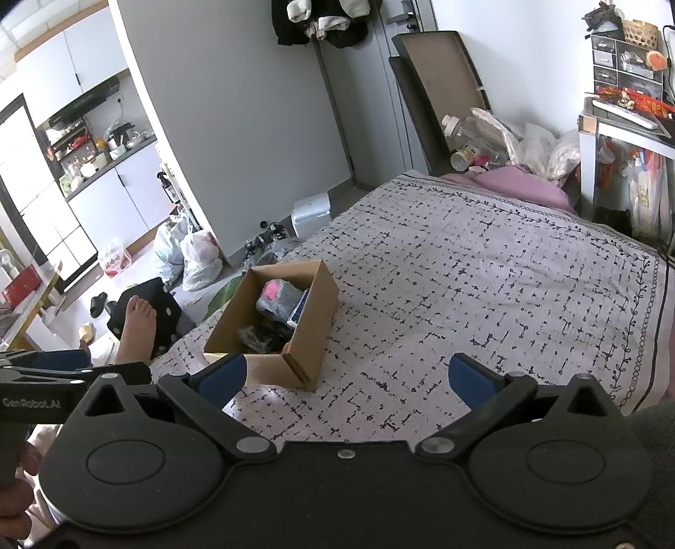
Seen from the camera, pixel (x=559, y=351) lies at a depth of 36 cm.
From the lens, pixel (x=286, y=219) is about 171 cm away.
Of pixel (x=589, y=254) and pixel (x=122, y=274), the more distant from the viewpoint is pixel (x=122, y=274).
